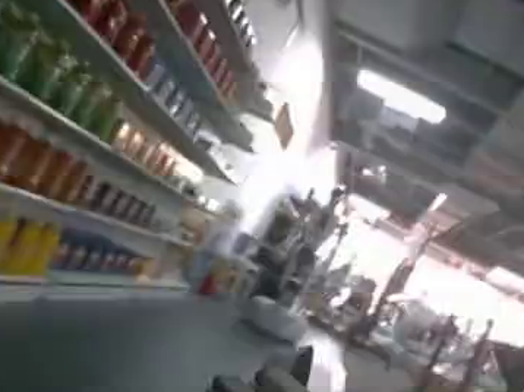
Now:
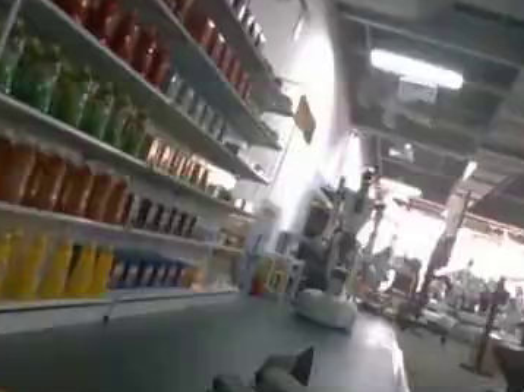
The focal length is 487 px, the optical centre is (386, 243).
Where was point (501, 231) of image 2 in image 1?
[459, 266]
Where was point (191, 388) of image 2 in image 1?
[118, 388]
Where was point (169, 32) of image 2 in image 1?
[158, 21]
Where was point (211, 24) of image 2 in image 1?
[203, 19]
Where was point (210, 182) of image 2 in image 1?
[175, 174]
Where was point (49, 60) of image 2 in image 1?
[24, 28]
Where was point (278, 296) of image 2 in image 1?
[229, 299]
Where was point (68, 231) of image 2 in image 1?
[14, 205]
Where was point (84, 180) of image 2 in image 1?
[41, 155]
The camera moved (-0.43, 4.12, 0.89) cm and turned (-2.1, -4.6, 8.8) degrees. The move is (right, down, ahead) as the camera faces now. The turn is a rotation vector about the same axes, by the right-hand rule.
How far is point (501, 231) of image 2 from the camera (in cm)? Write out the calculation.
In image 1: (459, 266)
Lens distortion: small
With the camera's turn undone = (459, 266) rotated by (2.1, 4.6, -8.8) degrees = (501, 234)
Disparity in y = 234 - 231 = 3 px, too small to triangulate
Estimated depth ≈ 810.5 cm
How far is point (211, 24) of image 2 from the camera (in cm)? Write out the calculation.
In image 1: (203, 19)
Lens distortion: small
With the camera's turn undone = (203, 19) rotated by (2.1, 4.6, -8.8) degrees = (211, 32)
Disparity in y = 32 - 24 = 8 px, too small to triangulate
Estimated depth ≈ 278.5 cm
